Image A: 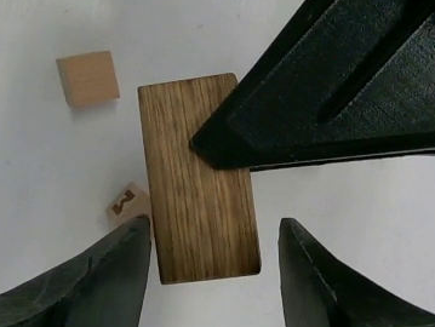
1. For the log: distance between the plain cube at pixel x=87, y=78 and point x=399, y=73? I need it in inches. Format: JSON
{"estimate_in": 8.5}
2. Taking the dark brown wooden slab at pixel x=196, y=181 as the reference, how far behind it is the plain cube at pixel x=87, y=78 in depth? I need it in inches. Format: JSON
{"estimate_in": 6.1}
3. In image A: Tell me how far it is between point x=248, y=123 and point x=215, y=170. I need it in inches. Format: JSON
{"estimate_in": 0.7}
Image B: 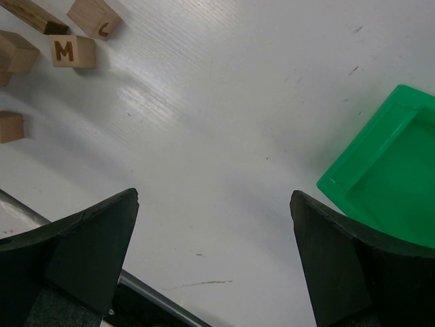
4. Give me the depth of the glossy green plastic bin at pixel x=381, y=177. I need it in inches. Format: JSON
{"estimate_in": 11.3}
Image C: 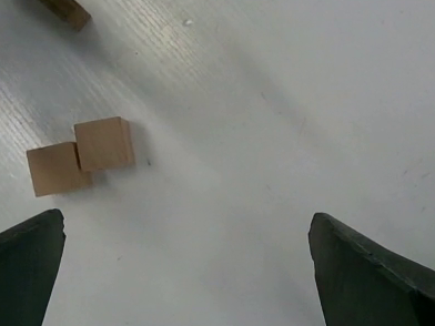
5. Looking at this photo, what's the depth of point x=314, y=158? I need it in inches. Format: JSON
{"estimate_in": 11.9}
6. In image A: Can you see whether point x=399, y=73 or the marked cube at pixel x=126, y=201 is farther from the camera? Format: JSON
{"estimate": "marked cube at pixel x=126, y=201"}
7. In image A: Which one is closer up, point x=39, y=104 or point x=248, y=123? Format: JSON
{"estimate": "point x=248, y=123"}
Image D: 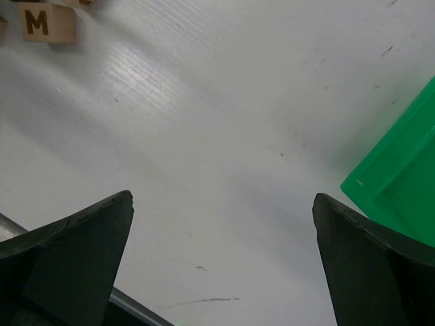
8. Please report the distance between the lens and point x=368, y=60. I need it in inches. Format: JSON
{"estimate_in": 10.0}
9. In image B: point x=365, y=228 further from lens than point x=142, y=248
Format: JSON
{"estimate": false}
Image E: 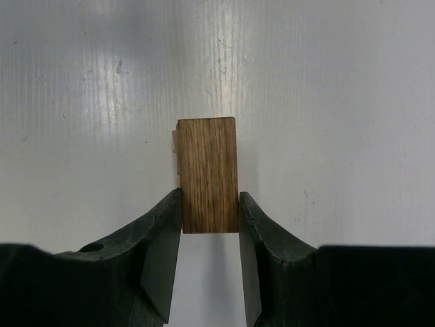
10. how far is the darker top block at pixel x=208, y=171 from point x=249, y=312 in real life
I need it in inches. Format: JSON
{"estimate_in": 2.8}
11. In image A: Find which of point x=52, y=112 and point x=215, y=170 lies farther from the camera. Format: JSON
{"estimate": "point x=52, y=112"}
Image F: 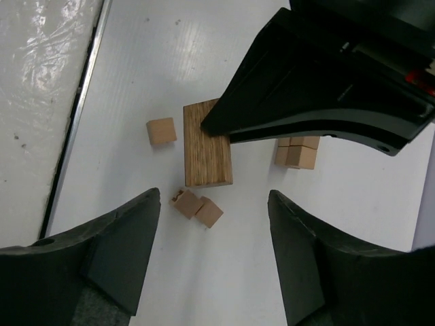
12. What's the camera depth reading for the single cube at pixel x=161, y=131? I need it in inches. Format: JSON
{"estimate_in": 13.1}
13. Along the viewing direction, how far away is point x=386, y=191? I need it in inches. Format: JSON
{"estimate_in": 21.6}
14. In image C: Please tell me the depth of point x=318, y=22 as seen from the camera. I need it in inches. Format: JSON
{"estimate_in": 11.9}
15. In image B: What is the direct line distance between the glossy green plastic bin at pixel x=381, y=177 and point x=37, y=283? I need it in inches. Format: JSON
{"estimate_in": 12.2}
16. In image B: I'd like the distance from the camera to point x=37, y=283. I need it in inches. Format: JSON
{"estimate_in": 2.8}
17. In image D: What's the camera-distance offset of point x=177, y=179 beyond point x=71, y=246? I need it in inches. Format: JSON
{"estimate_in": 8.7}
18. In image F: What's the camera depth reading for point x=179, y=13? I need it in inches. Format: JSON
{"estimate_in": 14.3}
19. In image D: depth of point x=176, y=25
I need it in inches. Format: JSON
{"estimate_in": 10.6}
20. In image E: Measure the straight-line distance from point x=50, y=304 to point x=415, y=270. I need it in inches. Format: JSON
{"estimate_in": 2.0}
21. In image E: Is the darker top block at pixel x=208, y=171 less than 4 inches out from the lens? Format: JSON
{"estimate": false}
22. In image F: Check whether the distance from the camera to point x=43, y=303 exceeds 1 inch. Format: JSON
{"estimate": true}
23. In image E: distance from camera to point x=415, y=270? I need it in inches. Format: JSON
{"estimate_in": 1.3}
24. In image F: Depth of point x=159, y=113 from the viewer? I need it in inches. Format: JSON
{"estimate_in": 14.1}
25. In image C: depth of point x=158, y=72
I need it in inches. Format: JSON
{"estimate_in": 11.7}
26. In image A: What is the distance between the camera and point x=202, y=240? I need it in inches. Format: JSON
{"estimate_in": 5.5}
